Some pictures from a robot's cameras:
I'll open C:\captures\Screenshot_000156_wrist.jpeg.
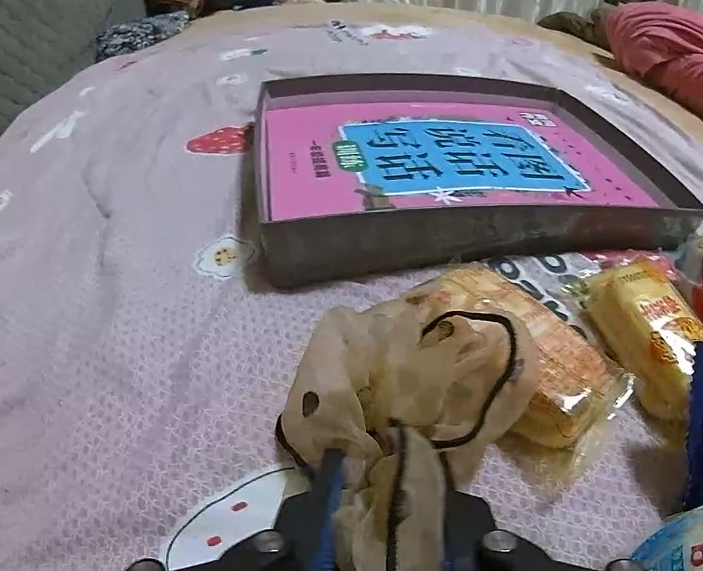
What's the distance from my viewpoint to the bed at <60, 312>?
173 millimeters

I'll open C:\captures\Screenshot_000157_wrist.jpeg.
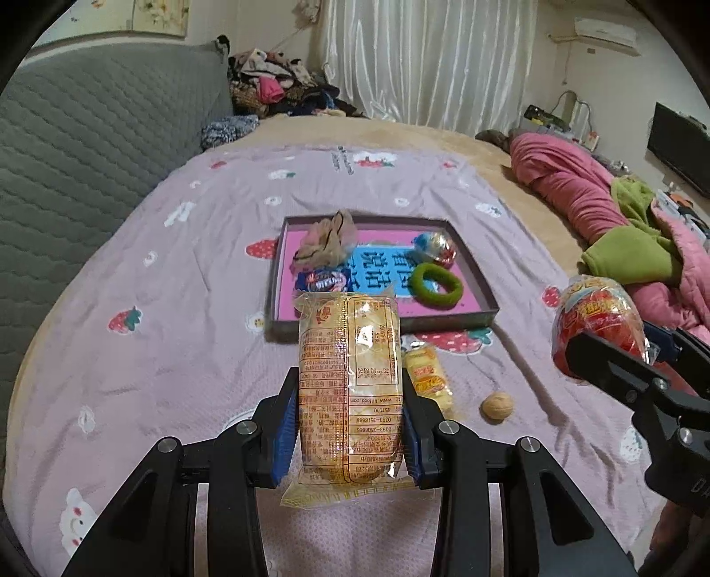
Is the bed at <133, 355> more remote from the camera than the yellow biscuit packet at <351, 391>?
Yes

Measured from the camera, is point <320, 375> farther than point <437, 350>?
No

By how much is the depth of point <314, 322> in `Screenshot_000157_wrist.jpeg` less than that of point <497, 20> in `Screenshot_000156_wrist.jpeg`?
1019 millimeters

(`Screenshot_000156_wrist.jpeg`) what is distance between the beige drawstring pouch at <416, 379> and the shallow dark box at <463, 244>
114 millimeters

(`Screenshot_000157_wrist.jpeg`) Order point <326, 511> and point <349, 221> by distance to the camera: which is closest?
Point <326, 511>

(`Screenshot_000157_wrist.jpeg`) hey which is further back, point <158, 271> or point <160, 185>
Point <160, 185>

